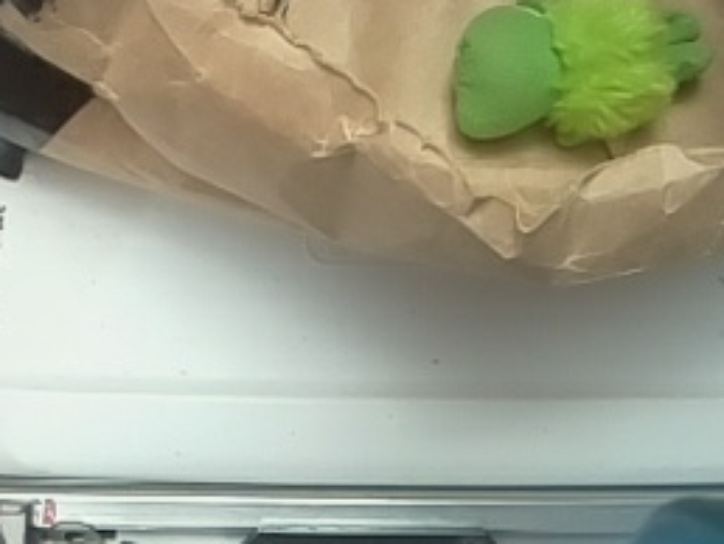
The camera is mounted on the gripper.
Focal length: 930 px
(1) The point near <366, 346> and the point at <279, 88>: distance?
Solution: Around 0.134 meters.
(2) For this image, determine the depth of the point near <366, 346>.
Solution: Around 0.284 meters.
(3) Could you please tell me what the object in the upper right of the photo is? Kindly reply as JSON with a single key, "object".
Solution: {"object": "toy"}
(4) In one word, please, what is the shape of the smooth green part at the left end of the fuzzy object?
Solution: Rounded
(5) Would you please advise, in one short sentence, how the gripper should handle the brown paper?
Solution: Please grip it gently by an edge and lift slowly so that it doesn't tear.
